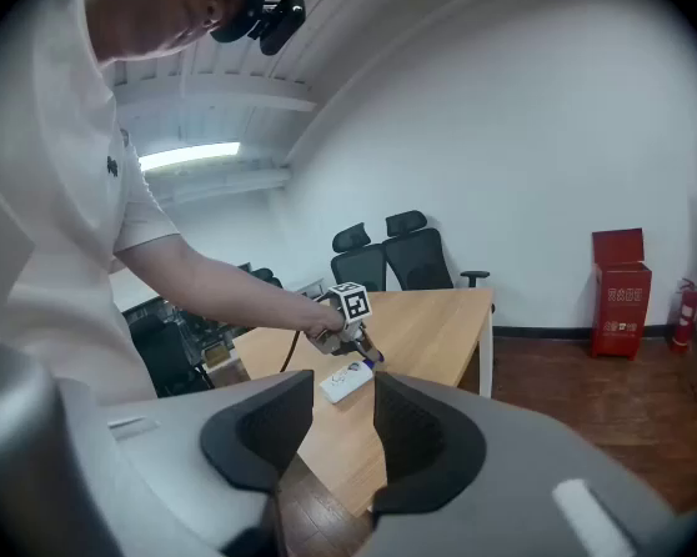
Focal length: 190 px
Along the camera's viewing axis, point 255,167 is 2.43m out.
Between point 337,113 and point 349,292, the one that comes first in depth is point 349,292.
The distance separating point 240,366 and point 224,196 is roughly 2.36m.
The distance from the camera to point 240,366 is 2.07m.
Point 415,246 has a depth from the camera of 1.29m.
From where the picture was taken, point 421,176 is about 1.25m away.
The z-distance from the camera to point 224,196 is 2.33m.
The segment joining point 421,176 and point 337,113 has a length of 1.08m.
